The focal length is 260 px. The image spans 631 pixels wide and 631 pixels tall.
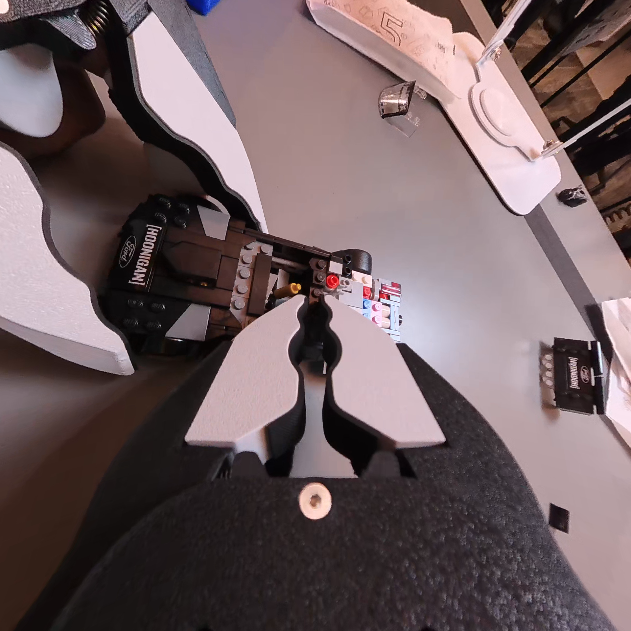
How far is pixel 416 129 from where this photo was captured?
25.7 cm

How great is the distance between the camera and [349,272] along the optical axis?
15.4cm

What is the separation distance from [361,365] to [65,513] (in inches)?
5.23

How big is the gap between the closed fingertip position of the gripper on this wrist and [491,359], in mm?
174

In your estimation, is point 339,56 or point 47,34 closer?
point 47,34

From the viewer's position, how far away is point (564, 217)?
0.34 meters

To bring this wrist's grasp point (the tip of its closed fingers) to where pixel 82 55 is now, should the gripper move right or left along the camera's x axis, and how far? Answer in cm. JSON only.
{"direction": "left", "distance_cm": 7.0}

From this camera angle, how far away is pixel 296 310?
114mm

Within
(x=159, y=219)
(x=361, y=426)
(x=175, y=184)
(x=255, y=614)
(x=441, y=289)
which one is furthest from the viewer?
(x=441, y=289)

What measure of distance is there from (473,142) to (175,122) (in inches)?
12.28

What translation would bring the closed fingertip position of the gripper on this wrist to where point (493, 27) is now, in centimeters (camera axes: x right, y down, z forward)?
(26.0, -41.3, 24.2)

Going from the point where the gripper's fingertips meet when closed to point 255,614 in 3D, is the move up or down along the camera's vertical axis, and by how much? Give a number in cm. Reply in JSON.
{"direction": "down", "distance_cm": 5.1}

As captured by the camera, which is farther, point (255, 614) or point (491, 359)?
point (491, 359)

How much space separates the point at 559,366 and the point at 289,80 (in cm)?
33.4

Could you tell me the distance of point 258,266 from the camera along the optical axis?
0.13 meters

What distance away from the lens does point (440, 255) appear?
0.23 meters

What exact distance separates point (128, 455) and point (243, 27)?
0.942ft

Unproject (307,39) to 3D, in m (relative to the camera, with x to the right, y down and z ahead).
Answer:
(-0.007, -0.235, 0.225)

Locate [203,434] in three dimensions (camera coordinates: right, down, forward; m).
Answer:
(-0.028, 0.029, 0.065)

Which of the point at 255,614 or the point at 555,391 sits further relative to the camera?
the point at 555,391

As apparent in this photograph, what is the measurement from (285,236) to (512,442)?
238mm

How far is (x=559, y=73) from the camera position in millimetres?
2465

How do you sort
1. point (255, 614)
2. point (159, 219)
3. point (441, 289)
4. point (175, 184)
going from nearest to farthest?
point (255, 614) → point (159, 219) → point (175, 184) → point (441, 289)

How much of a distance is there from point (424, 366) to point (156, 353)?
0.343ft

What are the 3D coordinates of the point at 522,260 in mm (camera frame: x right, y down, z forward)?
(217, -58, 278)

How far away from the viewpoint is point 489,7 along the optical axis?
1530 millimetres

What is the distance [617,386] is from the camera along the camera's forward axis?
28.2 centimetres
